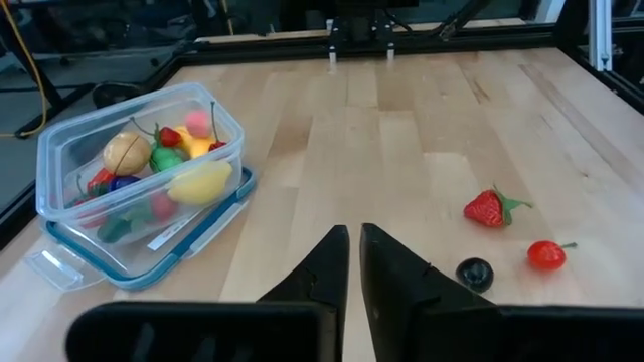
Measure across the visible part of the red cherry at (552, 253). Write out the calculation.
True size ≈ 2.2 cm
Endpoints: (552, 241), (552, 270)
Size in the image = 270 - 241 = 29 px
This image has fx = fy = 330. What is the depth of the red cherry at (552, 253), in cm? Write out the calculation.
Depth = focal length × true size / size in the image = 330 × 2.2 / 29 = 25.0 cm
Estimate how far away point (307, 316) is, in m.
0.035
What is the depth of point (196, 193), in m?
0.300
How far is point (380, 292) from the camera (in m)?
0.078
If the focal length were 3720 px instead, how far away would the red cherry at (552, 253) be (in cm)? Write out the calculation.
Depth = focal length × true size / size in the image = 3720 × 2.2 / 29 = 282.2 cm
